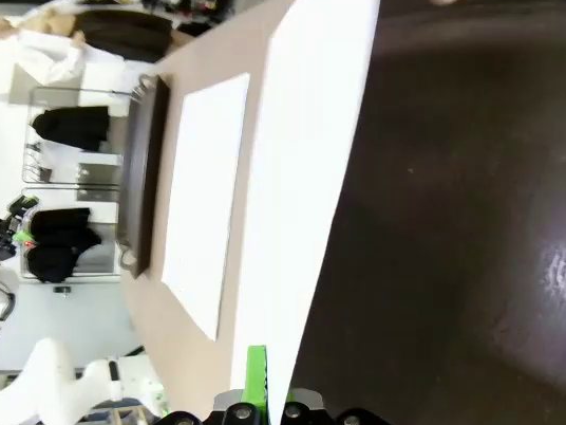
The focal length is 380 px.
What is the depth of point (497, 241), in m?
0.148
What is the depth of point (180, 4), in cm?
248.9
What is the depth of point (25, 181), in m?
3.711
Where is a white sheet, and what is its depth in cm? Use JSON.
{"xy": [211, 122], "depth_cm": 45.1}
